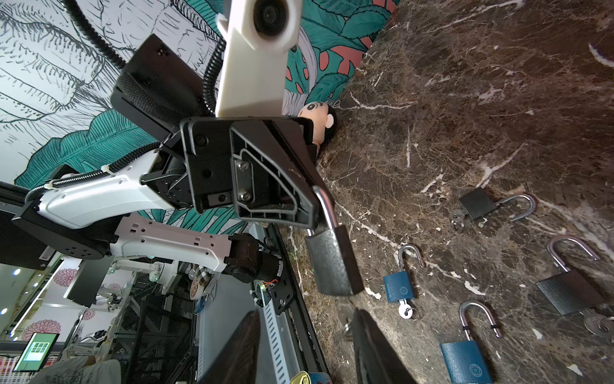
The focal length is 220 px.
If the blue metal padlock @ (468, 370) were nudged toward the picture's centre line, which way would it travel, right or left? left
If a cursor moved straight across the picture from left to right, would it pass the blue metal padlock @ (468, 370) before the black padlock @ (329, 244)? no
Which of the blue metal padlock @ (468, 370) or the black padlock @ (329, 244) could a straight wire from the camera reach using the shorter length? the black padlock
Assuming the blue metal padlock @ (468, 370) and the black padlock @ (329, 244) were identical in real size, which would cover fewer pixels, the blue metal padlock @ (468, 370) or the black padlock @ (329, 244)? the blue metal padlock
